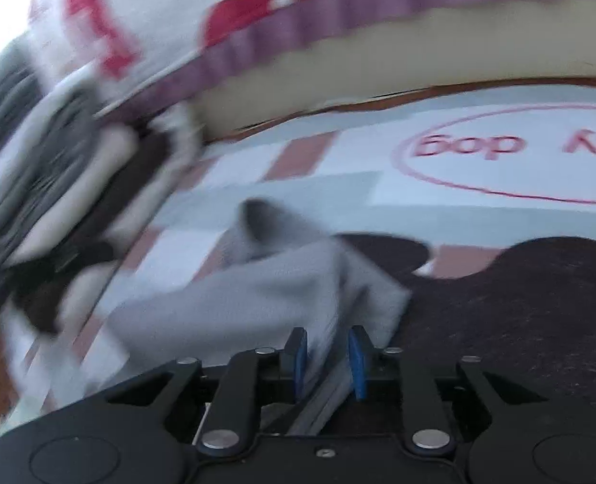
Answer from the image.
Please tell me the depth of the surface at column 202, row 399 as seen from the camera. [millimetres] Leave out the unit.
Answer:
84
From where this photo was taken, how far away is the small grey cloth seen at column 258, row 292, in millimetres? Leave out the unit.
Answer:
169
Can you tell how far the surface at column 458, row 31 is from the camera, in millimetres? Leave out the unit.
Answer:
228
